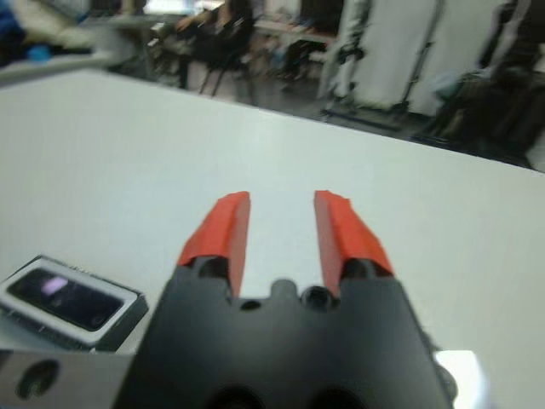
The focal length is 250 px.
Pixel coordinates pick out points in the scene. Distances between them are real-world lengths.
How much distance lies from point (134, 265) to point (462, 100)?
9.076 feet

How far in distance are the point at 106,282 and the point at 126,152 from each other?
0.270 meters

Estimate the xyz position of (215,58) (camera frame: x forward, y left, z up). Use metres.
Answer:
(2.306, 0.600, 1.475)

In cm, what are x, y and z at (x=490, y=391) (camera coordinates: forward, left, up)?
(17.4, -14.8, -12.0)

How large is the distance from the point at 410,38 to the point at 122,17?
2636 millimetres

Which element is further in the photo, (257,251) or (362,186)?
(362,186)

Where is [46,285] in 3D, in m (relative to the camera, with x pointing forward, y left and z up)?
(0.181, 0.170, -0.047)

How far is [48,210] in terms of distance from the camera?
27.1 cm

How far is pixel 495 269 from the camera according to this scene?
27.0 centimetres

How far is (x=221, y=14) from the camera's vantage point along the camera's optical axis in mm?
2101

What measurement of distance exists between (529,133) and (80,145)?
108.53 inches

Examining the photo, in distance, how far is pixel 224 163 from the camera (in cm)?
39.0

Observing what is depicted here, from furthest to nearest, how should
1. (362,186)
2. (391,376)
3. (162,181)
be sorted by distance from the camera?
(362,186)
(162,181)
(391,376)

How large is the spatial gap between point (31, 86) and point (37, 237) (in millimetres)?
609

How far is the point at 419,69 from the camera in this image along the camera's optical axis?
2.417 meters

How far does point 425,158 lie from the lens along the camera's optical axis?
19.16 inches

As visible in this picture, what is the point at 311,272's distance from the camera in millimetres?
242

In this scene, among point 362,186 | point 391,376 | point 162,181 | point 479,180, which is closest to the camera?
point 391,376

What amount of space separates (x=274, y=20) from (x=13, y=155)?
11.985 feet

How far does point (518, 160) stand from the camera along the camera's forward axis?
5.569 feet

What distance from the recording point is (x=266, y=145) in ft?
1.498

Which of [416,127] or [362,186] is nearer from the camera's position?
[362,186]

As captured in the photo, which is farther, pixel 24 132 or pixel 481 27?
pixel 481 27
